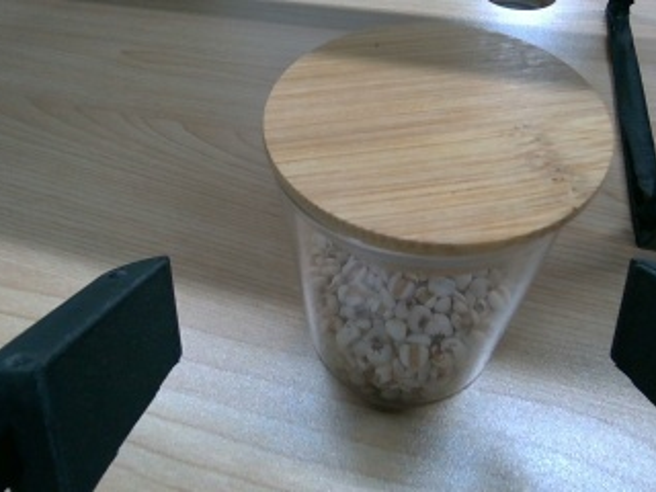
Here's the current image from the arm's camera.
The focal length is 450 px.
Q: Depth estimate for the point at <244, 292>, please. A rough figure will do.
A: 183 millimetres
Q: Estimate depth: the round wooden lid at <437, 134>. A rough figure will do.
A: 98 millimetres
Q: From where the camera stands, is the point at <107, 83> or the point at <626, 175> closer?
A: the point at <626, 175>
